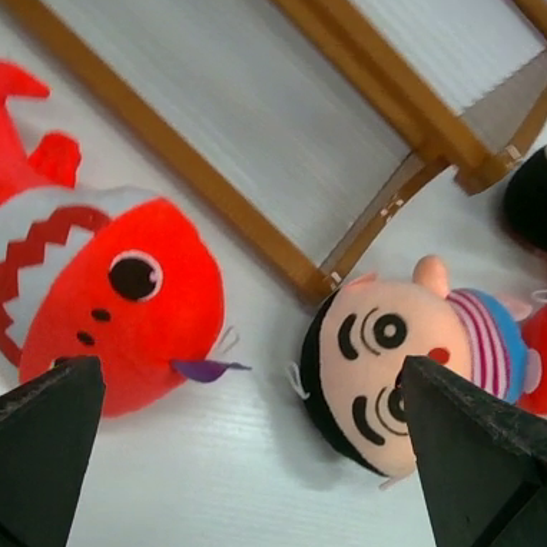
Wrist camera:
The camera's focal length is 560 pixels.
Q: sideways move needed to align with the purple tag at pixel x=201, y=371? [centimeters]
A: Lining my fingers up with the purple tag at pixel x=201, y=371 takes a sideways move of 2.8 centimetres to the left.
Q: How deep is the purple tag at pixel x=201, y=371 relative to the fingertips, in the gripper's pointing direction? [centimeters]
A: The gripper's remaining advance to be level with the purple tag at pixel x=201, y=371 is 6.2 centimetres.
